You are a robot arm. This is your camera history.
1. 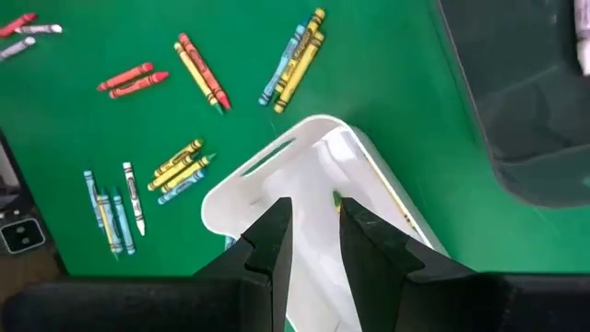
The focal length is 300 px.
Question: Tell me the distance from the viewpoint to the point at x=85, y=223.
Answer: It's 0.423 metres away.

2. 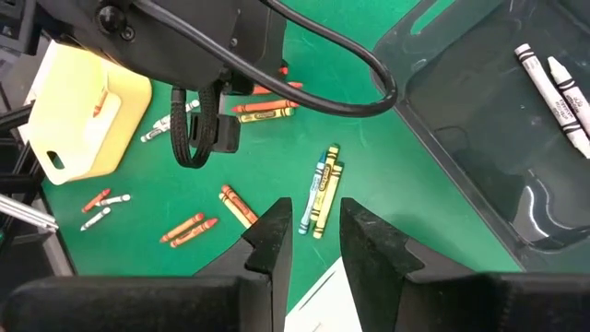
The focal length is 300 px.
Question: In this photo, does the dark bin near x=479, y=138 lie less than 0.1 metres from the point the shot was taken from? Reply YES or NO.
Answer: NO

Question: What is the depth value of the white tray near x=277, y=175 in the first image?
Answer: 0.292 metres or so.

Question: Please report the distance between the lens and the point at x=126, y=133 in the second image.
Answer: Depth: 0.444 metres.

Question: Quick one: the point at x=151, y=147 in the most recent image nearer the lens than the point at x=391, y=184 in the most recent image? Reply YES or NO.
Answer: NO

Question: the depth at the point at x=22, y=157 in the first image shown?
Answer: 0.458 metres from the camera.

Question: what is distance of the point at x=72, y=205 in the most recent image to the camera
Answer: The point at x=72, y=205 in the most recent image sits about 0.555 metres away.

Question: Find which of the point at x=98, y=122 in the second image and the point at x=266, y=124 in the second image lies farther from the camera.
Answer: The point at x=98, y=122 in the second image.

